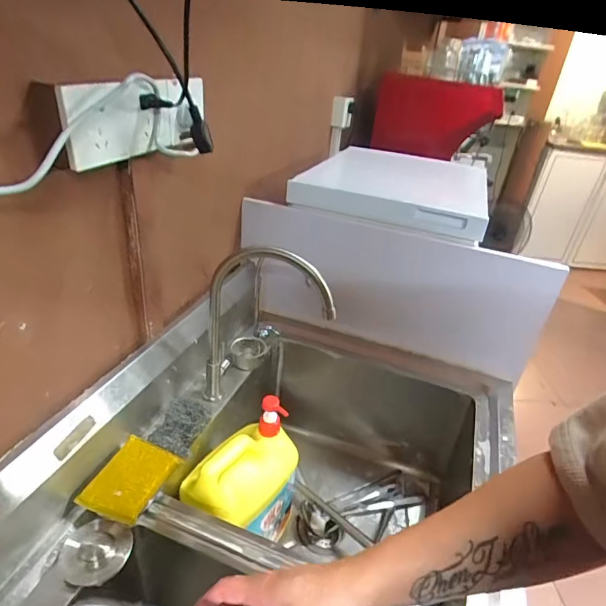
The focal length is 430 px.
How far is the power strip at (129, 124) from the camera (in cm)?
56.5
